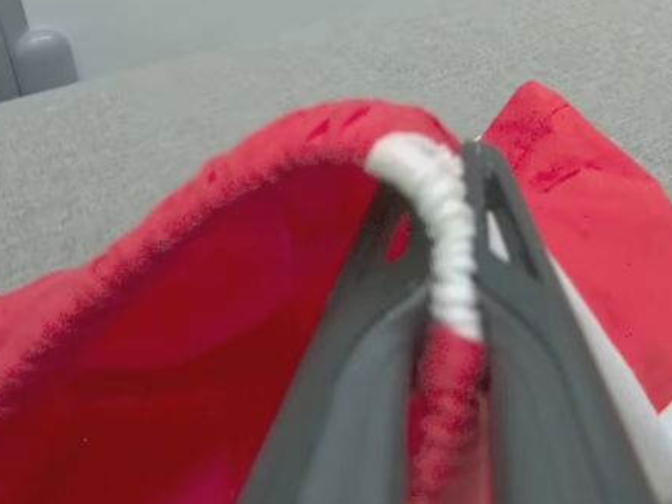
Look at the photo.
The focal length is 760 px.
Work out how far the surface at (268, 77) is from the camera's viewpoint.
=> 33.6 cm
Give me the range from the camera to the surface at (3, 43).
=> 59.1 cm
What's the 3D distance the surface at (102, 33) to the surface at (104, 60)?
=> 2.7 cm
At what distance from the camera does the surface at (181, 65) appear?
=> 35.1 cm
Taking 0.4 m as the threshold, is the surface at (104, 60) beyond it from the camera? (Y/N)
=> Y
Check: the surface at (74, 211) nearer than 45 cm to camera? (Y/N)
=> Y
